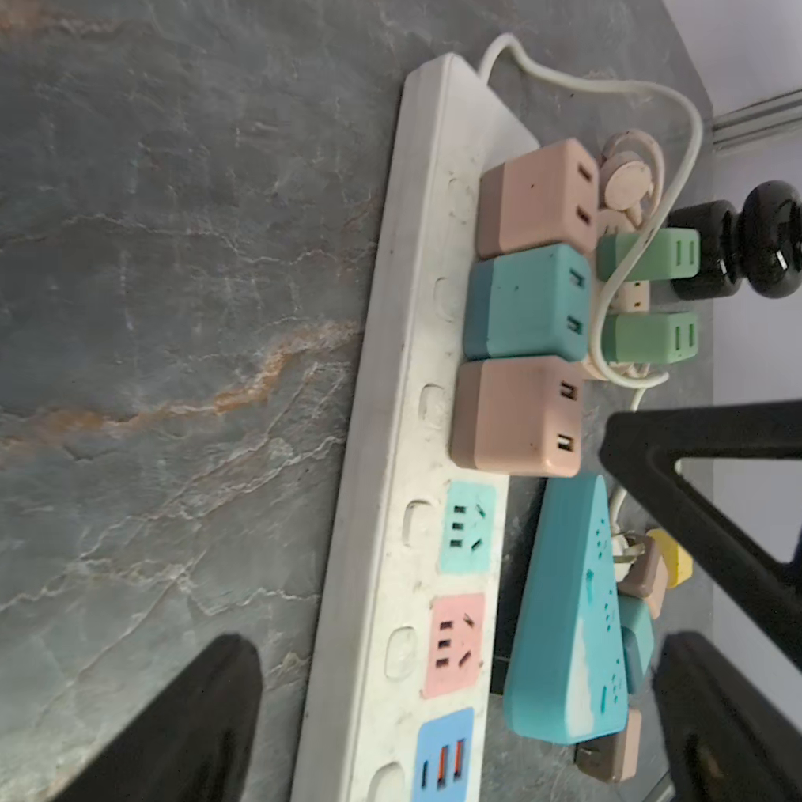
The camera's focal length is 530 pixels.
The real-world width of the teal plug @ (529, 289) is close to 4.9 centimetres.
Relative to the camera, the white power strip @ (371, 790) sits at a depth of 17.5 centimetres.
